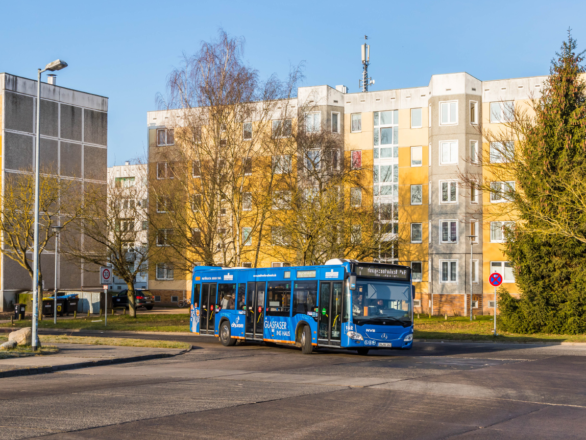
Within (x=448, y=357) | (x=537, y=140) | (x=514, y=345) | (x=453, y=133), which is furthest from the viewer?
(x=453, y=133)

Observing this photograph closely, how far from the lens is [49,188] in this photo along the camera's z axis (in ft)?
141

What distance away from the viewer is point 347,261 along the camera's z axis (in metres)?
21.0

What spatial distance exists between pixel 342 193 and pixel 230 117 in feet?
24.2

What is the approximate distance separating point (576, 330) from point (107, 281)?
22.2m

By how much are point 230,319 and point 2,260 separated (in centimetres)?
3328

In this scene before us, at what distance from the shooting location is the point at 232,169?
34.6 m

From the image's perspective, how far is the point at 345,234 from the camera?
36497 mm

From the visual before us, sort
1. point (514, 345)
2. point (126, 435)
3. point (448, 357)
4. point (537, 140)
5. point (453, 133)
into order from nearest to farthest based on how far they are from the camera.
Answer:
point (126, 435) < point (448, 357) < point (514, 345) < point (537, 140) < point (453, 133)

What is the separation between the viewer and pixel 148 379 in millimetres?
15117

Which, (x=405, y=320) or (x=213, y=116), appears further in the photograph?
(x=213, y=116)

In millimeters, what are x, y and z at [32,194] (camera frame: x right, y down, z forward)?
(-16857, -1651, 44936)

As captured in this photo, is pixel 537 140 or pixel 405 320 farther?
pixel 537 140

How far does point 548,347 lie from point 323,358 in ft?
32.4

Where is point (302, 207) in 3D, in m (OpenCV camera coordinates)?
(0.49, -0.64, 36.77)

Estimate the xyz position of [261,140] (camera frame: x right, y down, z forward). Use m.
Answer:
(-1.63, -4.03, 35.60)

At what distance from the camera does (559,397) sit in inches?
496

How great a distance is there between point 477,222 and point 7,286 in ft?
114

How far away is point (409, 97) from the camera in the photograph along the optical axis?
50098mm

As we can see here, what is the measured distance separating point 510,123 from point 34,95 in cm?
3912

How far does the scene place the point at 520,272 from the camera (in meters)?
32.3

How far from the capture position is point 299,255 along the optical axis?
38077 millimetres

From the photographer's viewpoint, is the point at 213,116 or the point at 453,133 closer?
the point at 213,116
